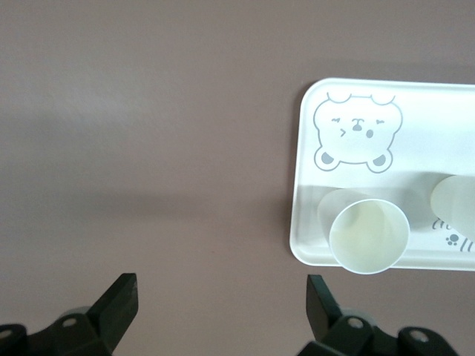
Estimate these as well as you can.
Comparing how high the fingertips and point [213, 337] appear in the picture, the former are higher.
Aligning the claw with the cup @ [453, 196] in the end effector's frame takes 239 millimeters right and 33 millimeters up.
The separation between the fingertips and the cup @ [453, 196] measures 281 millimeters.
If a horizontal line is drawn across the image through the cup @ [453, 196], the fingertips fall below it.
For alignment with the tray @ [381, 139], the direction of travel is right.
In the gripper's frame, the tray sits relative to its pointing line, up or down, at 96 millimeters up.
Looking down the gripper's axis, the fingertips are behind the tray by 178 millimeters.
